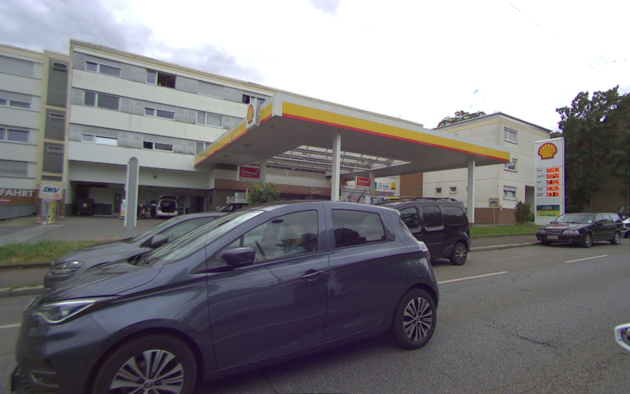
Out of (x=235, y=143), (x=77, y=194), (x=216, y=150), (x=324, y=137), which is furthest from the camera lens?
(x=77, y=194)

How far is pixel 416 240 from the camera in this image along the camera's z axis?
3.64 meters

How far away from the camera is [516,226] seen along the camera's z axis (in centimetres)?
1943

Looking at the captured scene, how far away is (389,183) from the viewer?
40.8m

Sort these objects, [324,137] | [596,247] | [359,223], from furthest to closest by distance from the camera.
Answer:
[324,137]
[596,247]
[359,223]

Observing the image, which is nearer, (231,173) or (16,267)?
(16,267)

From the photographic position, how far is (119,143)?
2622 cm

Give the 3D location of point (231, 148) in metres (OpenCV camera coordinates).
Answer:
(-5.68, -3.23, 21.38)

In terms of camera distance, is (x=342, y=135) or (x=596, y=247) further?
(x=342, y=135)

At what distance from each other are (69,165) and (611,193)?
59.5 metres

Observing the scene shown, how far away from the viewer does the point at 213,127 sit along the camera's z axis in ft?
98.1

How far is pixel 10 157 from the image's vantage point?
85.5 feet

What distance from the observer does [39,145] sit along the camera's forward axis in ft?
86.3

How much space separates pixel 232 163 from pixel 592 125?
138ft

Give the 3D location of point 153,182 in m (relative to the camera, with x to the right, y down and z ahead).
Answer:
(-14.56, -1.41, 28.60)

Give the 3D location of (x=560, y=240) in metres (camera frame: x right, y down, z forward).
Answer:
(11.51, 1.88, 15.29)

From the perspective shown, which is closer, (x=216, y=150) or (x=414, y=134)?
(x=414, y=134)

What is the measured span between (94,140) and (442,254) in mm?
29284

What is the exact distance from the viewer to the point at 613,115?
123ft

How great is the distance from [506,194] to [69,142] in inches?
1489

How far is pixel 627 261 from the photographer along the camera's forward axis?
9.14m

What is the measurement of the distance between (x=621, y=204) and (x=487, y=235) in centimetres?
3479

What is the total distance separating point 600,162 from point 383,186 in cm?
2918
